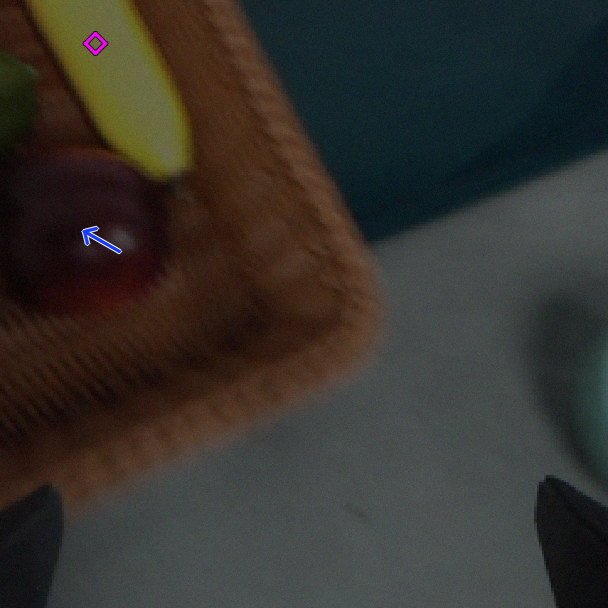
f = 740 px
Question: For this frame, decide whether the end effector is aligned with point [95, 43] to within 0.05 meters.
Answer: no

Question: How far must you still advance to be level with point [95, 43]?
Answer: About 0.219 meters.

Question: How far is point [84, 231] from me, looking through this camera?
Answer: 0.261 meters, roughly.

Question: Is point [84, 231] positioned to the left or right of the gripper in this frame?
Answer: Left, as far as I can tell.

